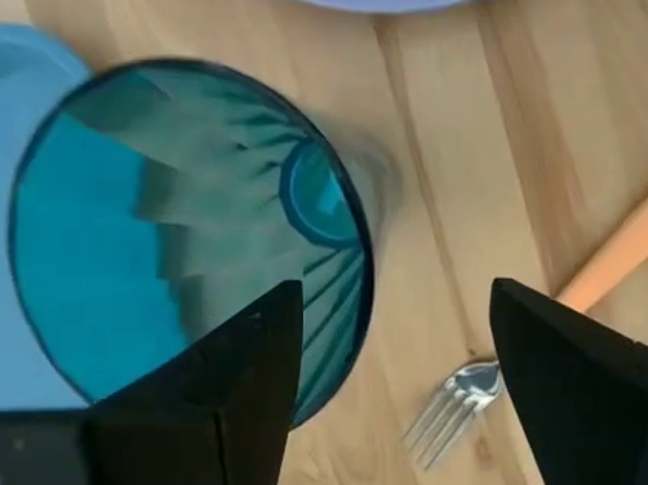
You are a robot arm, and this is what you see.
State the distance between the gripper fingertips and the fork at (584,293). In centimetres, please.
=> 17.7
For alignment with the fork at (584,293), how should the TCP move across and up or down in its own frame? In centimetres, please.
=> right by 10.4 and down by 6.8
